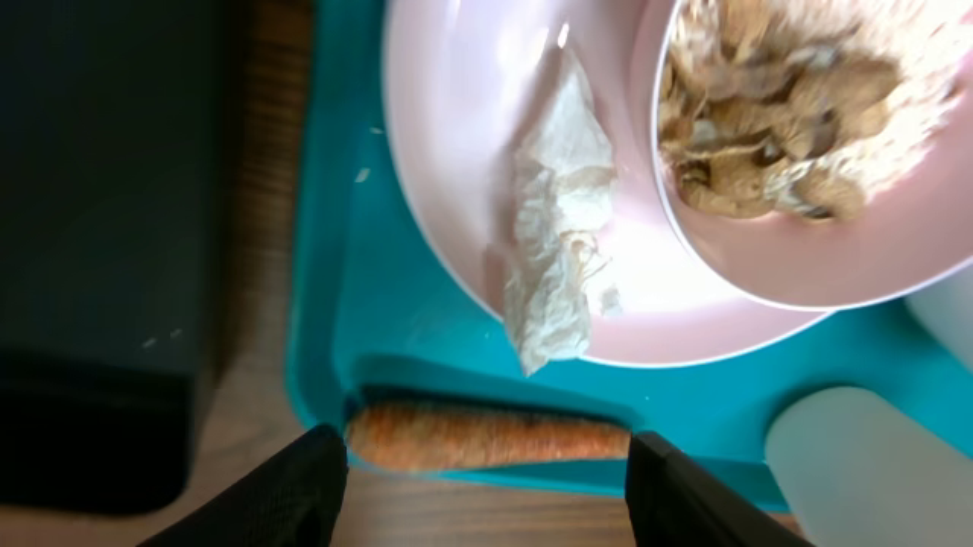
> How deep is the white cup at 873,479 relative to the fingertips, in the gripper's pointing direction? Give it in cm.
About 5.4 centimetres, forward only.
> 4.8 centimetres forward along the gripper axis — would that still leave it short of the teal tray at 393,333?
yes
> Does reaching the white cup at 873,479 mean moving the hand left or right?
I'm going with right.
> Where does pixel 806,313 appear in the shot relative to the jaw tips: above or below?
In the shot, pixel 806,313 is above the jaw tips.
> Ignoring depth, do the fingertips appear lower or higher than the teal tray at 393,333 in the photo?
The fingertips are lower in the photo.
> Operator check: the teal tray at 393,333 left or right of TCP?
It's left for the teal tray at 393,333.
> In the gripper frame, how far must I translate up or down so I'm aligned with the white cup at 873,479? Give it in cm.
The up/down move of the end effector in its own frame that lines it up with the white cup at 873,479 is 7.0 centimetres down.
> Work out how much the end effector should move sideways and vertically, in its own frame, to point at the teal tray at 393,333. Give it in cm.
The gripper should go 3.6 centimetres left and 3.0 centimetres down.
